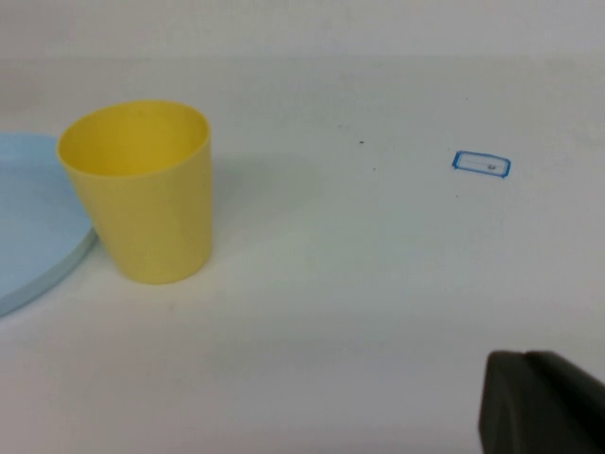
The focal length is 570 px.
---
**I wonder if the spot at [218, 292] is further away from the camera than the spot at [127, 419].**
yes

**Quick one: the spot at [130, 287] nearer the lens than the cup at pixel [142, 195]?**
no

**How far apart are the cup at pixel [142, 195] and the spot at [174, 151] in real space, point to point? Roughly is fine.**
0.07 m

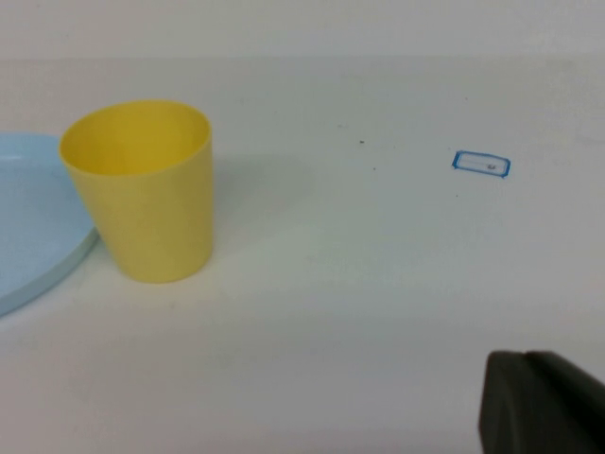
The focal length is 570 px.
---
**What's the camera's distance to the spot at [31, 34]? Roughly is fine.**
0.55 m

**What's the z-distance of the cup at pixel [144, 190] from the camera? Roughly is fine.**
0.27 m

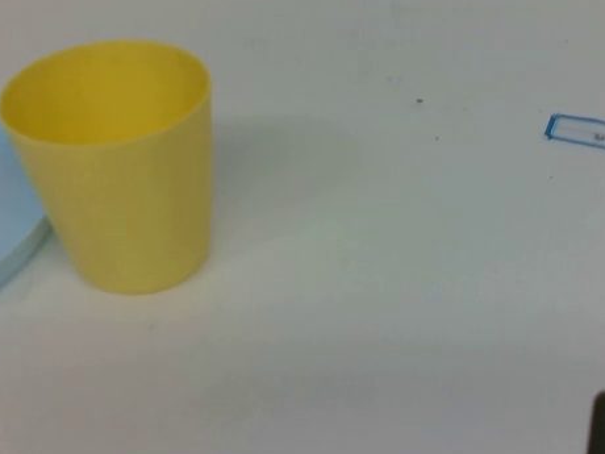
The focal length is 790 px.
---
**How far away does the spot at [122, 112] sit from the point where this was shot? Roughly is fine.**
0.34 m

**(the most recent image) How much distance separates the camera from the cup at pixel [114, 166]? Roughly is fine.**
0.27 m

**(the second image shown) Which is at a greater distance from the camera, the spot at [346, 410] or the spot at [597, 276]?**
the spot at [597, 276]

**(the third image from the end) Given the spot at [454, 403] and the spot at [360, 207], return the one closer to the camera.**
the spot at [454, 403]

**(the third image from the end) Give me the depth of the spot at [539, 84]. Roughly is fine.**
0.46 m

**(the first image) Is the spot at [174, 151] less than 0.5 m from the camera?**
yes

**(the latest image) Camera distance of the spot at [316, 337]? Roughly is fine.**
0.30 m

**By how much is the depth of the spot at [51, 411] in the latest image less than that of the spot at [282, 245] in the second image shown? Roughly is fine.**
0.06 m

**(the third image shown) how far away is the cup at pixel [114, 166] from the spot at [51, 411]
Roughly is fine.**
0.09 m

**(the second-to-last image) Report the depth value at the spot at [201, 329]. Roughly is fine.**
0.29 m

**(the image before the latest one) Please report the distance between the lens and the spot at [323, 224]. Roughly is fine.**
0.35 m

